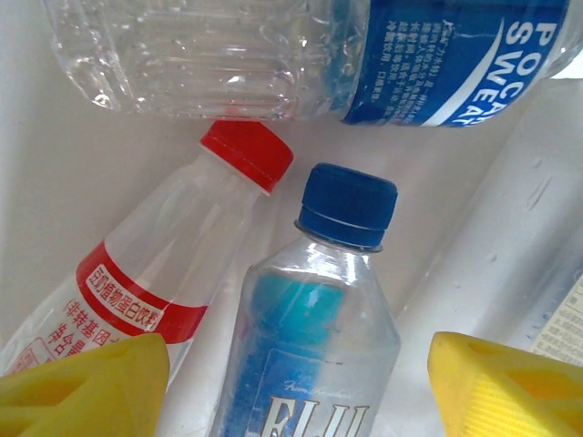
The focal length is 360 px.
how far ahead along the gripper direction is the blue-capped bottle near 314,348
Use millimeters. 12 mm
